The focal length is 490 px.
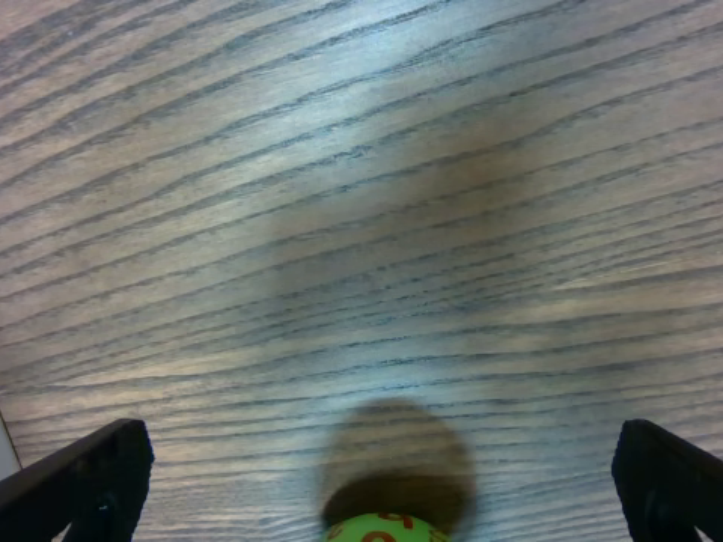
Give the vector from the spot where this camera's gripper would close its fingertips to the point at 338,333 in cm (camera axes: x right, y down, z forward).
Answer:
(-1.0, -1.4, 6.7)

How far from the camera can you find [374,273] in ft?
0.50

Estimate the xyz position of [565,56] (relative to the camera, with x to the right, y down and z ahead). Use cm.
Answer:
(5.5, -5.7, 12.8)

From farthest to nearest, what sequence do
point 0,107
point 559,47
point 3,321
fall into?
point 3,321
point 0,107
point 559,47

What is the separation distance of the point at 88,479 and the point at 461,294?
0.11 meters

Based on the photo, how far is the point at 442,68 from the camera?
0.435 ft

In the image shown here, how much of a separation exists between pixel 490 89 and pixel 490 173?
0.076ft

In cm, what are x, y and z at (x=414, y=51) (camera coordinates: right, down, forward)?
(1.5, -6.0, 13.2)

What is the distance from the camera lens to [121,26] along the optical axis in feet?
0.46

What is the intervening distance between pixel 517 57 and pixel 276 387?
128 mm

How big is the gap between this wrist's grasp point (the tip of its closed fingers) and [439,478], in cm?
9.4

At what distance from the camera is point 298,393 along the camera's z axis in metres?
0.17

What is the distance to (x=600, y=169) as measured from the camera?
0.446 feet

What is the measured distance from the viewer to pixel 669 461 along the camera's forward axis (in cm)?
7.6

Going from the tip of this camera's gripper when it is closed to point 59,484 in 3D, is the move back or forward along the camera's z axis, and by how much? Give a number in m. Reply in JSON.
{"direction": "back", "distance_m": 0.024}

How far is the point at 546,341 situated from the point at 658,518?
7.7 centimetres

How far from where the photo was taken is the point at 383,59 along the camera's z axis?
0.13 m

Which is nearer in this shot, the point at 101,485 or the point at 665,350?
the point at 101,485

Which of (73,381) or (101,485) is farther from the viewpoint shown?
(73,381)

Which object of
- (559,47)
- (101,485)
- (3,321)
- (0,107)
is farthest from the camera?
(3,321)

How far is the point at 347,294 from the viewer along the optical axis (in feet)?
0.52

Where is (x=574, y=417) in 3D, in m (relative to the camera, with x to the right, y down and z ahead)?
(0.072, 0.049, 0.162)

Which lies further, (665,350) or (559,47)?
(665,350)

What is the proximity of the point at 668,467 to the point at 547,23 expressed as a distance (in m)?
0.11

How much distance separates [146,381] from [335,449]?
7.2 cm

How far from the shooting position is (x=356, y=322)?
0.16m

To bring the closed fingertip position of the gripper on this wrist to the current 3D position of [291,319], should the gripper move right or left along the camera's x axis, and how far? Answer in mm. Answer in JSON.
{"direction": "left", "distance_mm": 25}
